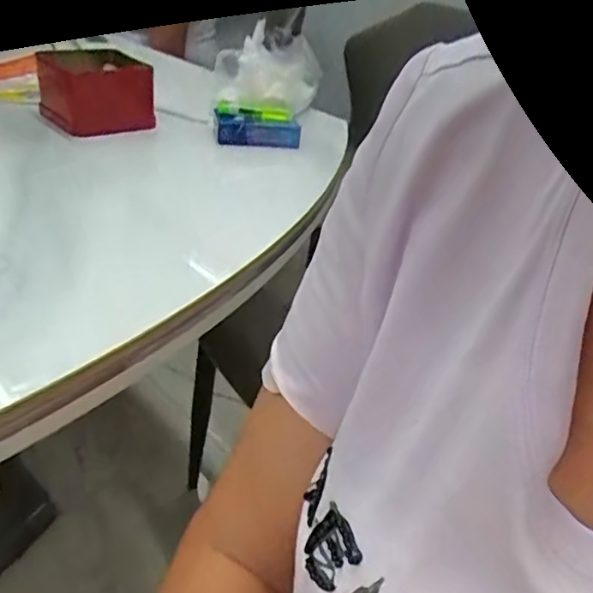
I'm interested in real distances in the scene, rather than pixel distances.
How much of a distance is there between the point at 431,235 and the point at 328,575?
0.451 ft

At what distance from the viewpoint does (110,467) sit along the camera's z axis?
1.123 metres

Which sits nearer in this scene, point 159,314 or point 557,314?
point 557,314

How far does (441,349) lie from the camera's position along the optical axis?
21.1 cm

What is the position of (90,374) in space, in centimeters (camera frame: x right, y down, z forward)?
(-11.2, 4.3, 31.5)

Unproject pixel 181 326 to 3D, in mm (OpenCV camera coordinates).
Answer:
(-74, 19, 371)

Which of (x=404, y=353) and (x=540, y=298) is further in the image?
(x=404, y=353)

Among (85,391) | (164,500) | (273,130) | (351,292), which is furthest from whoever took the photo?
(164,500)

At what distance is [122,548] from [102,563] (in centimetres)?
4.6

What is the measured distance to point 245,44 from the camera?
2.254ft

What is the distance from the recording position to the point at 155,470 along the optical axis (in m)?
1.211

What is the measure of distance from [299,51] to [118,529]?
38.49 inches

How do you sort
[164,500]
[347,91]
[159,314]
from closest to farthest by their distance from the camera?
[347,91] → [159,314] → [164,500]

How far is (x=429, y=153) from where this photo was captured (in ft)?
0.723

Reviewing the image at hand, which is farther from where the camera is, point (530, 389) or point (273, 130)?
point (273, 130)

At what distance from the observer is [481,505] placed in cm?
19.0

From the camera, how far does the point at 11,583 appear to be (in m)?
1.046

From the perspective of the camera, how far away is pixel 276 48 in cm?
72.7

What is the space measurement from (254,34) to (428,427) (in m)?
0.623

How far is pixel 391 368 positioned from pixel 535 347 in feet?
0.185

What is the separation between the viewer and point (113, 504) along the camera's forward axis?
1160 millimetres

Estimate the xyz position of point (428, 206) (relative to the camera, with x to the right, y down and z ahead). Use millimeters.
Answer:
(51, -34, 222)

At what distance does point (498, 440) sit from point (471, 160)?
9.9 cm
